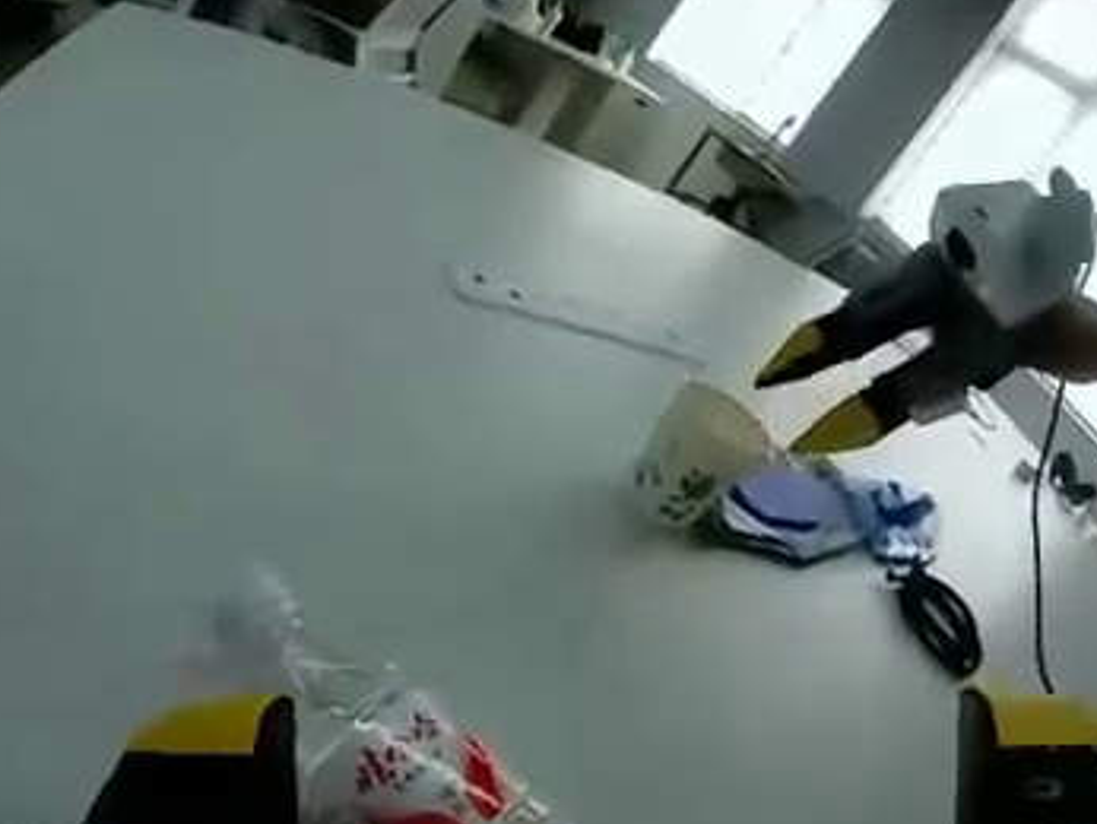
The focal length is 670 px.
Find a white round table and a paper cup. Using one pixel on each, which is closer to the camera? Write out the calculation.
White round table: at (134, 353), depth ≈ 27.4 cm
Paper cup: at (689, 454), depth ≈ 39.2 cm
Compare the depths: 27.4 < 39.2
Closer: white round table
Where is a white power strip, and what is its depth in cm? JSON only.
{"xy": [575, 309], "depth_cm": 61.5}
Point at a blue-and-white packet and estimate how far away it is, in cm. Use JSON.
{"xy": [813, 505], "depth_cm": 55.2}
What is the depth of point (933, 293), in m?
0.339
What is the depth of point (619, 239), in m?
0.877
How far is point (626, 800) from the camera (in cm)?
25.4
